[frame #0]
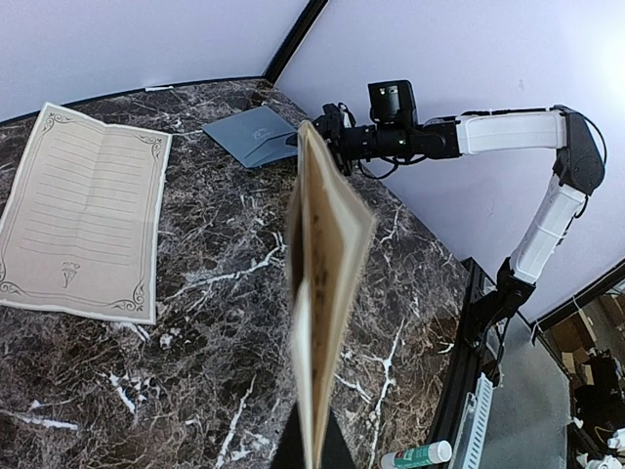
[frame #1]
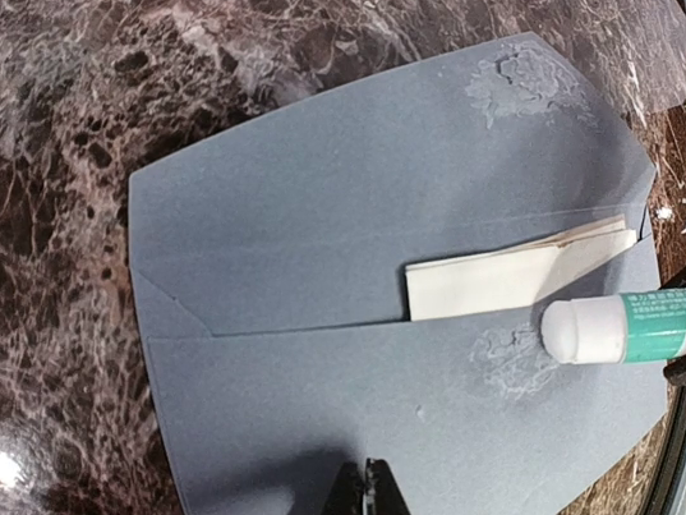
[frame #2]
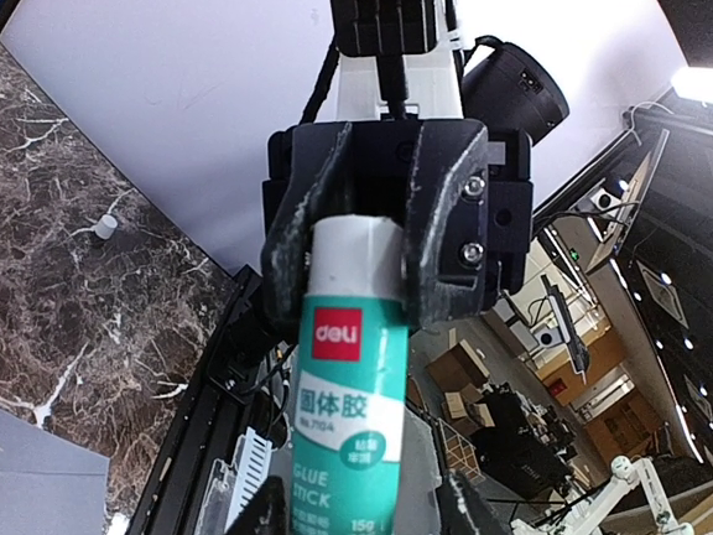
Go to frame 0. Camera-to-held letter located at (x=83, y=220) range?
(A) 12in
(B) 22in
A
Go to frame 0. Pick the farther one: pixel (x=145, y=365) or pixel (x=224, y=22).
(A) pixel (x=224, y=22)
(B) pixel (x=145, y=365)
A
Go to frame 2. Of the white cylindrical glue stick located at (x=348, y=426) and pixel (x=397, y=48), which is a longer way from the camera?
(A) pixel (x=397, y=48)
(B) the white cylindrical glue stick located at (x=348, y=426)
A
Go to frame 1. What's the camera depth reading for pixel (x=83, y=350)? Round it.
3in
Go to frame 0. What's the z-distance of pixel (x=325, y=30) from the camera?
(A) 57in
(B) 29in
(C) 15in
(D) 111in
B
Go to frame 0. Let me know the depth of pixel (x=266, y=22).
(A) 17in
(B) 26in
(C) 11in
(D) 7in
B
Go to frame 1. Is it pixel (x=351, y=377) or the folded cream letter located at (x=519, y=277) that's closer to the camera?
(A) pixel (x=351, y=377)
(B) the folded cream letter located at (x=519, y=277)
A
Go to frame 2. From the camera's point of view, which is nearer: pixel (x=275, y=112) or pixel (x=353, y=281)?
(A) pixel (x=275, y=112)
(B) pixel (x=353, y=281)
B
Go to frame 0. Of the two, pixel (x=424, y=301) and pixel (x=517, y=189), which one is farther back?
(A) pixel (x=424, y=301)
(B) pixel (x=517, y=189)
B
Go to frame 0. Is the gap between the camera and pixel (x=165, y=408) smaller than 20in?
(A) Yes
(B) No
A
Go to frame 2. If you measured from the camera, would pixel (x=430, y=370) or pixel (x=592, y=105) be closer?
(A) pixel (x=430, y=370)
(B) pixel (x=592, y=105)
B
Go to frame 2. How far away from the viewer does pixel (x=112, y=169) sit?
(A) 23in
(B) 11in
A
